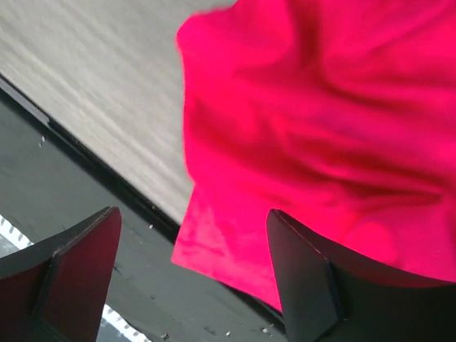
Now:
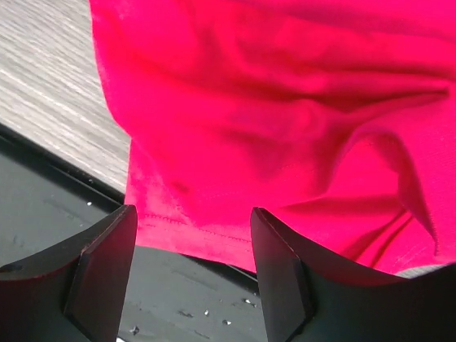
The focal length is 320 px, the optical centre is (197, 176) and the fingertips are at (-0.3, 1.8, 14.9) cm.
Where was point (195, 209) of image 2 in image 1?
[234, 247]
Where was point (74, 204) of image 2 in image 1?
[139, 225]
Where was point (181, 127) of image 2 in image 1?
[234, 184]
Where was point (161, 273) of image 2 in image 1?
[197, 293]
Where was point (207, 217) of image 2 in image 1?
[242, 254]
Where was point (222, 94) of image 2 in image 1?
[267, 166]
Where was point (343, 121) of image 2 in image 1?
[359, 204]
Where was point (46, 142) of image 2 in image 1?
[127, 175]
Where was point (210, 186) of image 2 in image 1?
[248, 232]
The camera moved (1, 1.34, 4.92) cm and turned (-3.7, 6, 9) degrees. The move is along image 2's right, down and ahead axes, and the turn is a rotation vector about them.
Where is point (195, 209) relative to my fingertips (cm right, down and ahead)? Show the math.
Same point in image 1: (234, 247)
Lens distortion: small, but the point shifts too little to triangulate reliably
Depth ~ 17.2 cm
Right of the camera = (x - centre x) * depth / focal length = (195 - 197) * 17.2 / 320 = -0.1 cm
Down from the camera = (y - centre y) * depth / focal length = (209 - 176) * 17.2 / 320 = 1.8 cm
From the fingertips = (right, down, depth) - fingertips = (-0.1, 1.8, 17.2) - (-0.3, 1.8, 14.9) = (0.2, 0.0, 2.3) cm
Is that point where the fingertips would close? maybe
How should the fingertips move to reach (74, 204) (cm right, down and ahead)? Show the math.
Same point in image 1: (139, 225)
Lens distortion: small
Corrected for the turn = (139, 225) rotated by (3.7, -6, -9) degrees = (111, 216)
Disparity in x = 111 - 74 = 37 px
Pixels from centre = 111 - 197 = -86 px
Depth = (focal length * move right - pixels from centre * move ahead) / disparity = (320 * 1 - (-86) * 4.92) / 37 = (320 - (-423.12)) / 37 = 743.12 / 37 = 20.1 cm
Right of the camera = (x - centre x) * depth / focal length = (74 - 197) * 20.1 / 320 = -7.7 cm
Down from the camera = (y - centre y) * depth / focal length = (204 - 176) * 20.1 / 320 = 1.8 cm
From the fingertips = (right, down, depth) - fingertips = (-7.7, 1.8, 20.1) - (-0.3, 1.8, 14.9) = (-7.4, 0.0, 5.2) cm
Is that point where the fingertips would close? no
